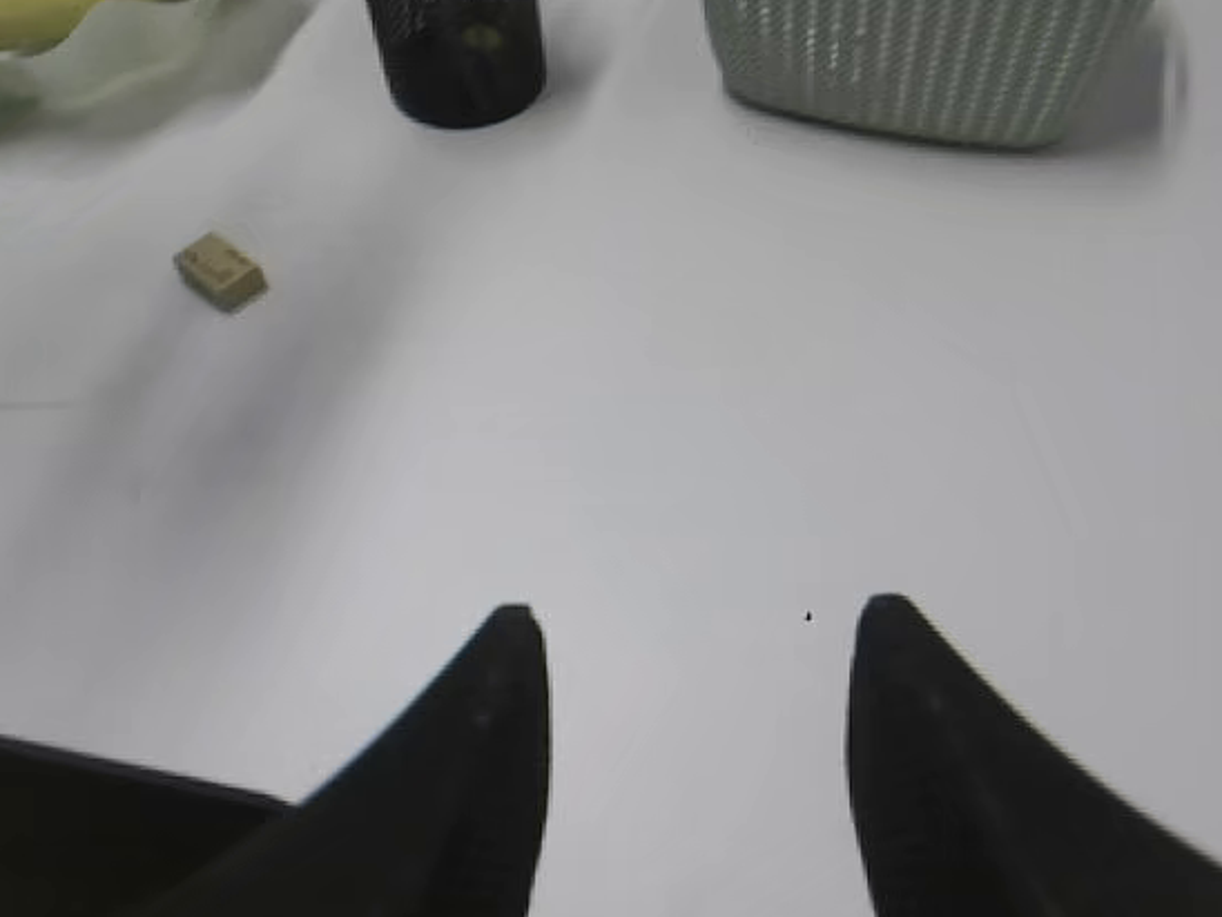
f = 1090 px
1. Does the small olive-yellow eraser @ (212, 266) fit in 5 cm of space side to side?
Yes.
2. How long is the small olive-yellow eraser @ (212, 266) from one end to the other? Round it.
3 cm.
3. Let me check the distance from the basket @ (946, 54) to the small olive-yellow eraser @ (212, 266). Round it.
30 cm.
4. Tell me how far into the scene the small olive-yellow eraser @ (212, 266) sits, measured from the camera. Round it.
43 cm.
